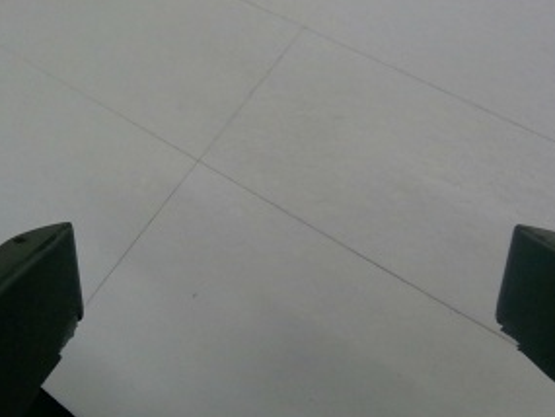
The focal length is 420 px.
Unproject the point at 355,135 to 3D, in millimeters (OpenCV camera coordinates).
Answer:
(35, -33, 198)

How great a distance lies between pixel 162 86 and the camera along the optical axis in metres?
0.21

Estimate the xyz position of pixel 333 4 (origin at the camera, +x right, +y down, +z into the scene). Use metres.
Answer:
(0.029, -0.108, 0.227)

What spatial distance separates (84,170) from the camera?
0.19 m

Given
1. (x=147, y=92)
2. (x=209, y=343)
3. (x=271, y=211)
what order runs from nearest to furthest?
(x=209, y=343) < (x=271, y=211) < (x=147, y=92)

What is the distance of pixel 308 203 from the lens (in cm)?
18.4

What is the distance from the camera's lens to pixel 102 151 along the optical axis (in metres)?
0.19

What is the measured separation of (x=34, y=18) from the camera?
22.0 centimetres

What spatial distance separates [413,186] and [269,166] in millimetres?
63

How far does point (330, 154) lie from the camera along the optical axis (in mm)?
193

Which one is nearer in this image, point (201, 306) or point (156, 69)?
point (201, 306)

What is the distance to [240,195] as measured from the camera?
185 millimetres

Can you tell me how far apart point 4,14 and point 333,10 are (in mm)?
178

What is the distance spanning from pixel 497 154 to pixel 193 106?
14.0 centimetres

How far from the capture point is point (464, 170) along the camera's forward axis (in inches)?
7.55

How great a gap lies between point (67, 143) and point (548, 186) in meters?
0.22

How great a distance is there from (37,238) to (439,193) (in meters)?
0.16

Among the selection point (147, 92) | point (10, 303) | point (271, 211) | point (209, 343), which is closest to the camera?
point (10, 303)

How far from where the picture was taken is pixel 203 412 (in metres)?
0.15

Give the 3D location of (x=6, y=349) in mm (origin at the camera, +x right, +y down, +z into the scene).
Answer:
(-41, 21, 60)

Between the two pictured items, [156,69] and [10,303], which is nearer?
[10,303]

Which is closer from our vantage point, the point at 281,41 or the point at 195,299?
the point at 195,299
